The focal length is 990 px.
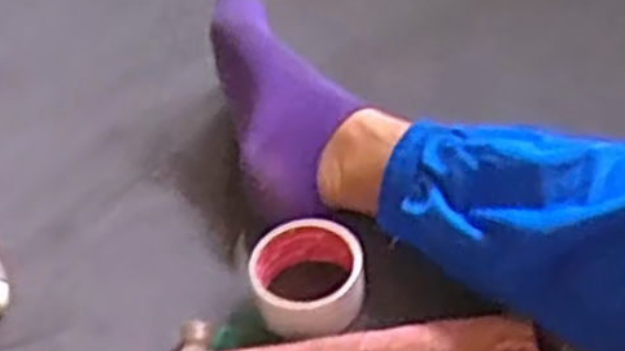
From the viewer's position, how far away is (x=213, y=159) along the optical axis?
831 millimetres

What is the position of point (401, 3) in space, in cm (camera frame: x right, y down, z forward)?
(7.8, -15.2, 87.3)

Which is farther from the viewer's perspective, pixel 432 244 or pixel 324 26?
pixel 324 26

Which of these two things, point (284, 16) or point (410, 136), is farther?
point (284, 16)

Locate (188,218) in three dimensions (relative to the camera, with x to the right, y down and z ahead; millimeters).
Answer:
(-98, 34, 811)

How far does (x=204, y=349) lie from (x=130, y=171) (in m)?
0.179

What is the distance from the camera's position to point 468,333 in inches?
27.04

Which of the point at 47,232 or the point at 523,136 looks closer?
the point at 523,136

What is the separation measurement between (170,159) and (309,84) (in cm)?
12.9

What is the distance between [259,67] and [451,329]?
0.909ft

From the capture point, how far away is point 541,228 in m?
0.667

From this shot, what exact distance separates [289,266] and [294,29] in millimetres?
267

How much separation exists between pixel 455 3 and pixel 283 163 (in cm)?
20.4

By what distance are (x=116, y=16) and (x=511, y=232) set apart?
0.486 metres

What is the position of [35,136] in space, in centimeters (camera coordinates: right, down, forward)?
(-23.8, -3.4, 88.6)

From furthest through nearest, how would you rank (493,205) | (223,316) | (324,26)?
(324,26), (223,316), (493,205)

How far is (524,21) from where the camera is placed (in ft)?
2.774

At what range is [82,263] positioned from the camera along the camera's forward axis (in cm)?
80.0

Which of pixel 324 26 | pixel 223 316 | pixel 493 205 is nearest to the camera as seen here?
pixel 493 205

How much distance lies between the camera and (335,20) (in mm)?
910

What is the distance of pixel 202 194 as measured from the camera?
2.696 ft

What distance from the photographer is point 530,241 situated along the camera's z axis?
675 mm

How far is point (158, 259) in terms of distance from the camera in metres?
0.797
